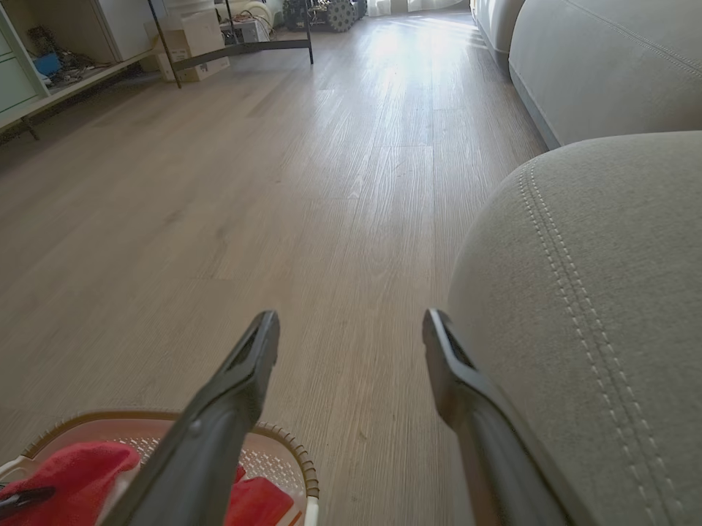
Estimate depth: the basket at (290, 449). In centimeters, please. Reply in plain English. Roughly 32.9 cm from the viewpoint.
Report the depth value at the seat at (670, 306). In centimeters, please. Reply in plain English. The camera is 15.4 cm from the seat at (670, 306).
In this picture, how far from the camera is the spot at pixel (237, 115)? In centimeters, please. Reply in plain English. Estimated at 149.2 cm.
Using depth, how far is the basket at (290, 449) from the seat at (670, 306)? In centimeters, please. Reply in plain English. I'd say 30.0 cm.
